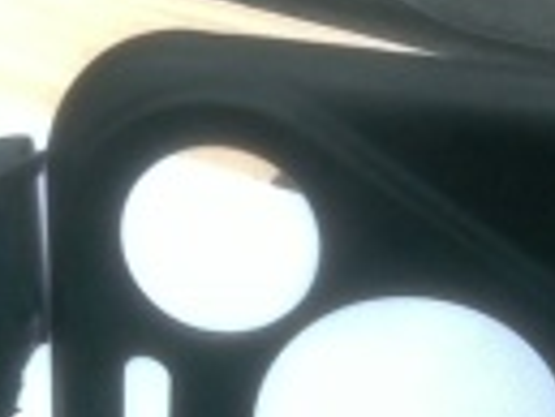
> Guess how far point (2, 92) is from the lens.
0.326 meters.
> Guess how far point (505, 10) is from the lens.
1.370 meters.
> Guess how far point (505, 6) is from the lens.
1.375 meters.
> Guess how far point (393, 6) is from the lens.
1.372 meters.
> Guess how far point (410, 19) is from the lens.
1.354 meters.
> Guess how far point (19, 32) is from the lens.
0.347 meters.
